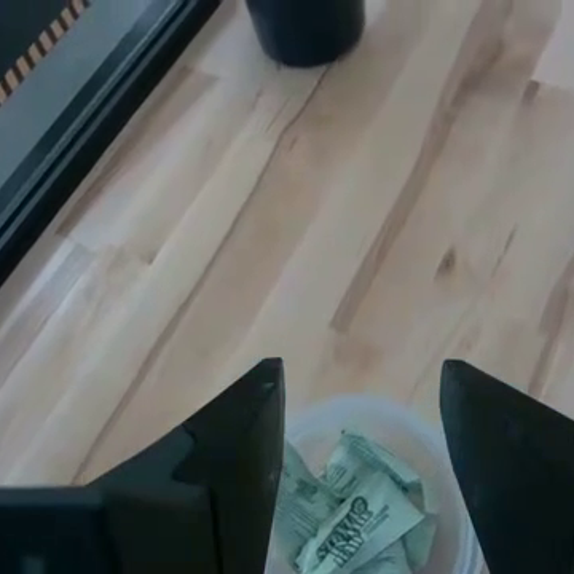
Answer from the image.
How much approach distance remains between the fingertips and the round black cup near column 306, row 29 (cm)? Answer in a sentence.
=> Projected onto the approach axis, the distance from the fingertips to the round black cup near column 306, row 29 comes to 31.5 centimeters.
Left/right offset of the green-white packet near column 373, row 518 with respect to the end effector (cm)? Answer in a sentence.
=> Relative to the jaws, the side-to-side position of the green-white packet near column 373, row 518 is 1.5 centimeters to the right.
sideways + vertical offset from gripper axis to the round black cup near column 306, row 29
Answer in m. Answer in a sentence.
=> Aligning the claw with the round black cup near column 306, row 29 in the gripper frame takes 0.019 meters to the left and 0.107 meters up.
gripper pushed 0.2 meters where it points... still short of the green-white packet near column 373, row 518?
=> No
